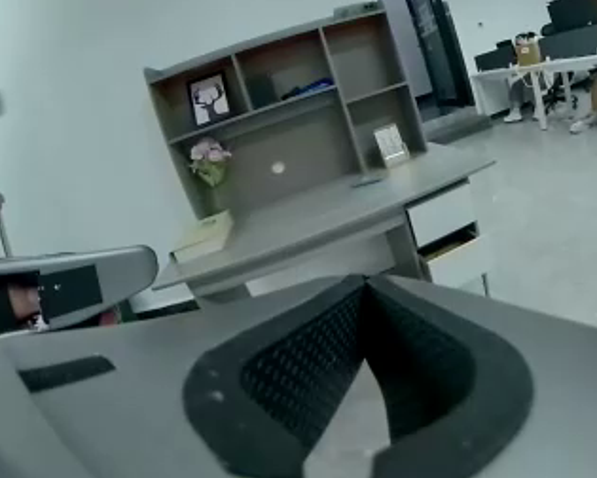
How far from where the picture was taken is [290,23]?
2.822 ft

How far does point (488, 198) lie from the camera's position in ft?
5.733

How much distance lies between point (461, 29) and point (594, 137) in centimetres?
231.5

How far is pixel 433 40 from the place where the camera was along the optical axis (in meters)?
3.043

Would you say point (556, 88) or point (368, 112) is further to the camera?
point (556, 88)

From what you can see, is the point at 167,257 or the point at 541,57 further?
the point at 541,57

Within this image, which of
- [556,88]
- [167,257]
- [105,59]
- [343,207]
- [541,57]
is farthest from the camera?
[556,88]

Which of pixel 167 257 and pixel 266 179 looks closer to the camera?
pixel 266 179

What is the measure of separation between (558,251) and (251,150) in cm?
147.7

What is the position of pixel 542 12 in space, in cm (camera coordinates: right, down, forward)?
(359.1, -312.2, 230.4)

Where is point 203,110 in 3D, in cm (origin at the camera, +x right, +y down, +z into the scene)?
(-35.5, -43.0, 95.4)

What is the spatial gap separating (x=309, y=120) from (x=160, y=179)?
0.649m

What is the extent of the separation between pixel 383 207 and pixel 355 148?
37.3 centimetres

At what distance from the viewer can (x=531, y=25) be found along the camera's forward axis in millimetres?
2438

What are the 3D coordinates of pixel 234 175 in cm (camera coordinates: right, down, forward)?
(-25.5, -23.6, 111.4)

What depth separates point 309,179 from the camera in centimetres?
111.9

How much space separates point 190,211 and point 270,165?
380mm

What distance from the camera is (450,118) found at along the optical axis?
10.390ft

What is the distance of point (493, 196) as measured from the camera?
172.2 centimetres

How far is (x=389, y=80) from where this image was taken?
94.3 centimetres

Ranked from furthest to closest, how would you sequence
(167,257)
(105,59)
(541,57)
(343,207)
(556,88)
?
(556,88), (541,57), (167,257), (105,59), (343,207)

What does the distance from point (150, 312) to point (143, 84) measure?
1025 millimetres

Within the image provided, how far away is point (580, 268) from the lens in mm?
925
